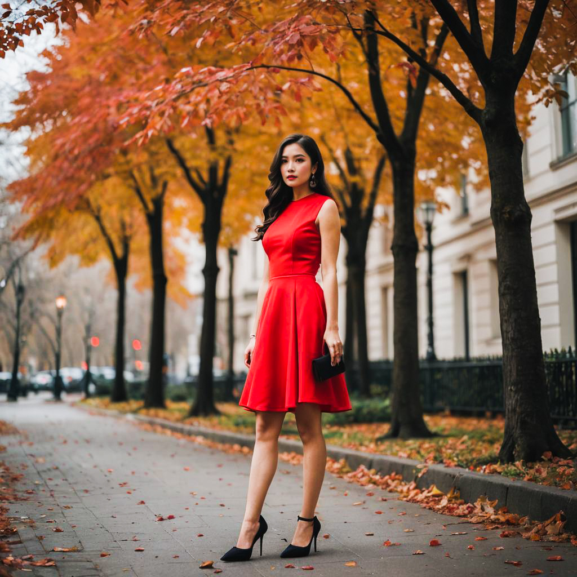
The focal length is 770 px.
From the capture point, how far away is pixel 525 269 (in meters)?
6.73

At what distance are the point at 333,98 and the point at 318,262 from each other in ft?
33.9

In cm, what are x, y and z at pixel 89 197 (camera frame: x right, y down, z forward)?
(-541, -247, 2092)

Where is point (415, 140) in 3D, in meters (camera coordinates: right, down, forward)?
(1.72, -2.02, 10.45)

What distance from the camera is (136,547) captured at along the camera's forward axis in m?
4.71

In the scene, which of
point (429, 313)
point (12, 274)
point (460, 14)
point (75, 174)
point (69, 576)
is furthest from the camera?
point (12, 274)

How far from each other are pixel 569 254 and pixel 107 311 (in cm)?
4094

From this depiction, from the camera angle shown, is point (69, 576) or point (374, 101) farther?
point (374, 101)

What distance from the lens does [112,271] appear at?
31469 mm

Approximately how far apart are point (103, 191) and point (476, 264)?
34.9ft

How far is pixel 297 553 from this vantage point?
14.5 ft

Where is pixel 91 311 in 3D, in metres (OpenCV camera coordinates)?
(-12.02, 1.39, 46.84)

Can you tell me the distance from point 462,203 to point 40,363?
47.1 m

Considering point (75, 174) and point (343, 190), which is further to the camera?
point (343, 190)

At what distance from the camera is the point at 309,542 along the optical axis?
4.46 m

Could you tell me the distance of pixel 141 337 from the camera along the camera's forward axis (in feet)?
175

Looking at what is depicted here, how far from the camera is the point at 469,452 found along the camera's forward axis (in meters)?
7.90

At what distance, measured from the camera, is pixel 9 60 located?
33.9 feet

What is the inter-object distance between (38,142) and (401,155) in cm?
924

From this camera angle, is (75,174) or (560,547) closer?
(560,547)

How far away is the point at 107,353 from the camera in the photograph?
2248 inches

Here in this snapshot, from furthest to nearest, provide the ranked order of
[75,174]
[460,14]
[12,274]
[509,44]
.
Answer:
[12,274] → [75,174] → [460,14] → [509,44]

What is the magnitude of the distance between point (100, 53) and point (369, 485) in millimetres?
10203
